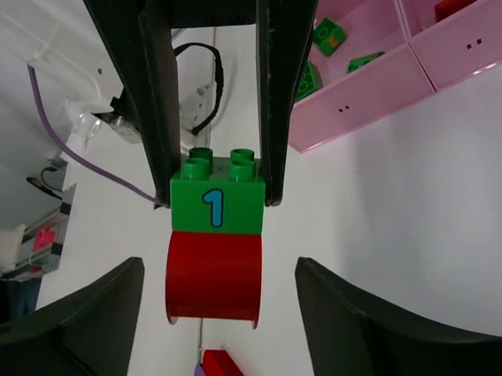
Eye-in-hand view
If a vertical line is drawn on the image halfway between the block at (217, 192) and the small green lego at (310, 83), is the block at (217, 192) to its left or right?
left

Panning a tight window horizontally from the small green lego at (310, 83) toward the red lego at (223, 373): is that a pan to the right or left?
left

If the gripper traveled in a straight line from the camera to each object, which trip would be longer, the block at (217, 192) or the red lego at (223, 373)?
the red lego

